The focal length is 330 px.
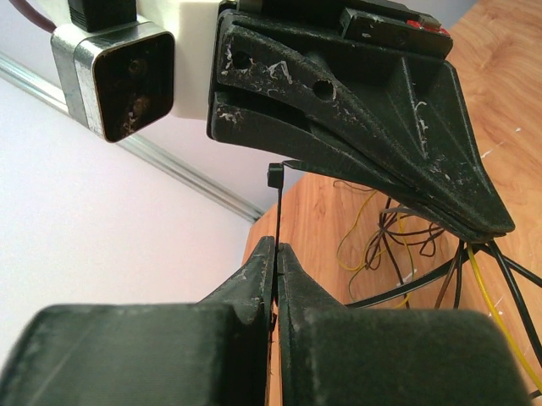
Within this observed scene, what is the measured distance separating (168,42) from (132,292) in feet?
1.849

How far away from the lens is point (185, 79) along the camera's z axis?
0.483 ft

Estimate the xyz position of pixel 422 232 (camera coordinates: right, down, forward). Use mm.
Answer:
(149, 27, 336)

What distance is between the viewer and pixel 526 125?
0.974ft

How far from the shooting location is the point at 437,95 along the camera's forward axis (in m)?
0.145

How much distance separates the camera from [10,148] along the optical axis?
2.061 feet

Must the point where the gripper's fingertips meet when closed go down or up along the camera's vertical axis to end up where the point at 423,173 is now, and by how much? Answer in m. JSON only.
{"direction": "up", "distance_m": 0.030}

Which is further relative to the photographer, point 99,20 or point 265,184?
point 265,184

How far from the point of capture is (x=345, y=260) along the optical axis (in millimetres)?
426

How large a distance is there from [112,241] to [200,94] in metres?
0.576

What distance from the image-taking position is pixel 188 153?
2.680 ft

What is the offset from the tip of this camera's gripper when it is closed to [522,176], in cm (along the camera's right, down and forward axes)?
(20.8, -4.4, 12.6)

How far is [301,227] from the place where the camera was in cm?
59.1

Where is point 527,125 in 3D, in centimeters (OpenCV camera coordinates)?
(22.8, -7.3, 29.7)

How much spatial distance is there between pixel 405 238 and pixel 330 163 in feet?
0.827

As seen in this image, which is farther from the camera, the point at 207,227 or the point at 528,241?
the point at 207,227

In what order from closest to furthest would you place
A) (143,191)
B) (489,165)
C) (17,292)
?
(489,165) < (17,292) < (143,191)

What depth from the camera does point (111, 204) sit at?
684mm

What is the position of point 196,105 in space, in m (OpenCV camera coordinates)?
(-0.037, -0.047, 0.155)

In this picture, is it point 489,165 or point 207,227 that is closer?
point 489,165

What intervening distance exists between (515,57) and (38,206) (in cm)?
75.1

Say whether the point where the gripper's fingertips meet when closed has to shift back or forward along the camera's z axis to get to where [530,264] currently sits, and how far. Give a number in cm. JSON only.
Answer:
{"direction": "forward", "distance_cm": 8.4}

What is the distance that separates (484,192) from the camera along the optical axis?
117 millimetres

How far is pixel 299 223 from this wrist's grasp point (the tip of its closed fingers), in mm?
460

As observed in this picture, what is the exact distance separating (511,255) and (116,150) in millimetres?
783

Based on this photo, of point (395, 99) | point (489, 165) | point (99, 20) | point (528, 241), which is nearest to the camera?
point (99, 20)

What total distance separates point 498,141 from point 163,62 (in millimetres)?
316
